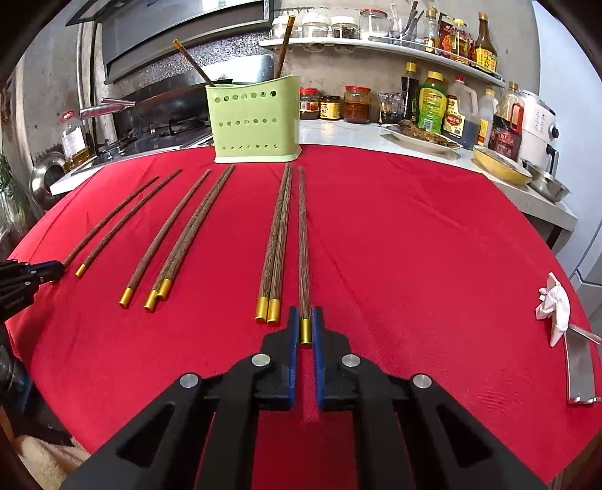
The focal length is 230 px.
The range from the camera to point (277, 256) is 0.17 metres.
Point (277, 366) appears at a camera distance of 0.07 metres.
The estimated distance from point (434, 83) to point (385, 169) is 0.58 metres.
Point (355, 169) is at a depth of 0.31 metres.
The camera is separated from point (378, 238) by 0.19 metres.
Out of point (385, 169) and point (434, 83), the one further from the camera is point (434, 83).
